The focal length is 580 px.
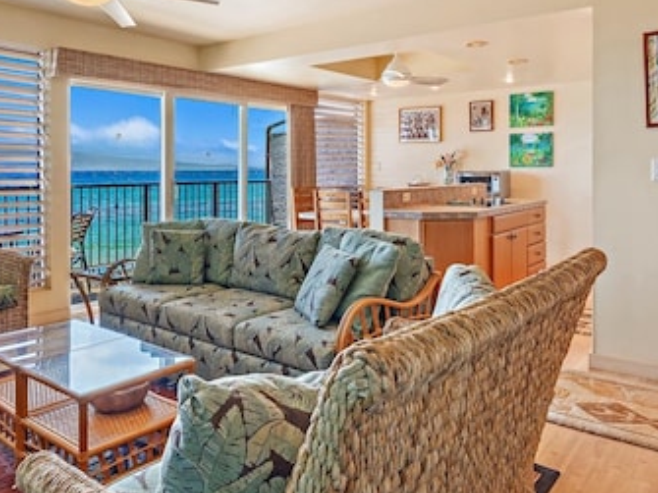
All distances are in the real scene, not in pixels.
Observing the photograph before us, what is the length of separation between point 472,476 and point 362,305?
1.51 metres

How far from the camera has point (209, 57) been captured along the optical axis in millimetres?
5383

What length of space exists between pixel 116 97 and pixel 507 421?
5123mm

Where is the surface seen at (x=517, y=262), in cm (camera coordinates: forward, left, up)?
(510, -168, -13)

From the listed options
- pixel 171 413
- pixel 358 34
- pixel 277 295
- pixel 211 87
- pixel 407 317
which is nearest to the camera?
pixel 171 413

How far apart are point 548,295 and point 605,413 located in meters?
2.13

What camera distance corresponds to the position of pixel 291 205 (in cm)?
597

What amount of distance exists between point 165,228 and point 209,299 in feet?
2.67

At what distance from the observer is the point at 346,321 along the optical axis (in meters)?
2.50

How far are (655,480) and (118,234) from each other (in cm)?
501

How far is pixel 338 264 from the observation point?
2.88 m

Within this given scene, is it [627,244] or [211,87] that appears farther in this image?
[211,87]

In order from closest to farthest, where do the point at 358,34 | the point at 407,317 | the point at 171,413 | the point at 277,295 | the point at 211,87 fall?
1. the point at 171,413
2. the point at 407,317
3. the point at 277,295
4. the point at 358,34
5. the point at 211,87

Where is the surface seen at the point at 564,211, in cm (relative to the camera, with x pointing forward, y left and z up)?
(617, -257, 39)

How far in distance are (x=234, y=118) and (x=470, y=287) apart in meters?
5.07

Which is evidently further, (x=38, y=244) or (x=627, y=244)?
(x=38, y=244)

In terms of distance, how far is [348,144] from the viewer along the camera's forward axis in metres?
7.42

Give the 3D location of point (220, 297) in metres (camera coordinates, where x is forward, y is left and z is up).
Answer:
(3.41, 0.62, -0.29)

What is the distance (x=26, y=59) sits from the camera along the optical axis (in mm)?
4366

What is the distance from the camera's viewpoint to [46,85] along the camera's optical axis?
4.44m

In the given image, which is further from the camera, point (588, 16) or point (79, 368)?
point (588, 16)

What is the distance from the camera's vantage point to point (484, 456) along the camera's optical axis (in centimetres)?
105

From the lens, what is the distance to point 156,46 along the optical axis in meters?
5.04
